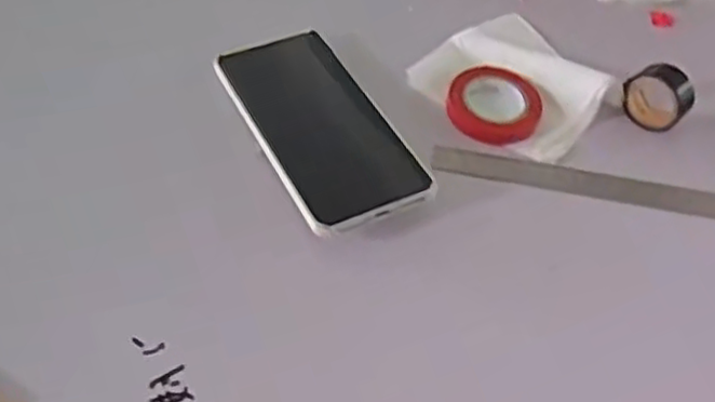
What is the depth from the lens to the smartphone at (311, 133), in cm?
44.4
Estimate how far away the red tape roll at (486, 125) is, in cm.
47.5
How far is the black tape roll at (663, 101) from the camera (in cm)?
48.3
